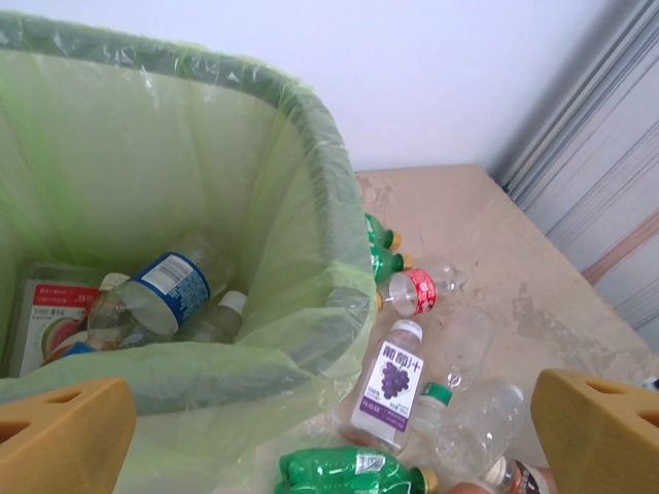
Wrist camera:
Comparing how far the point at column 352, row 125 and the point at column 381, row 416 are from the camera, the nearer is the point at column 381, row 416.
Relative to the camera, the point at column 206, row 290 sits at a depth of 35.0 cm.
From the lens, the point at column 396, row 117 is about 71.3 cm away.
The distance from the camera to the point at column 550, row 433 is 8.7 cm.
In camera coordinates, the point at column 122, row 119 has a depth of 28.9 cm.
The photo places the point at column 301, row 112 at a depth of 26.6 cm.
